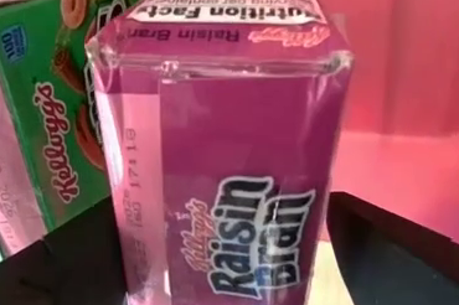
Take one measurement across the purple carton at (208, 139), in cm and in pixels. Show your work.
Actual size ≈ 4.0 cm
Edges: (101, 129), (333, 152)
Apparent size = √((333 - 101)² + (152 - 129)²) = 233 px
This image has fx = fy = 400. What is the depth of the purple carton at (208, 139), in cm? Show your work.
Depth = focal length × actual size / apparent size = 400 × 4.0 / 233 = 6.9 cm
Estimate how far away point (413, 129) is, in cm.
18.2
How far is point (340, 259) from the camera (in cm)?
9.9
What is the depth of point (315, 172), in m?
0.069
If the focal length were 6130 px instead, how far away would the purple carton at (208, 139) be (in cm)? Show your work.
Depth = focal length × actual size / apparent size = 6130 × 4.0 / 233 = 105.2 cm
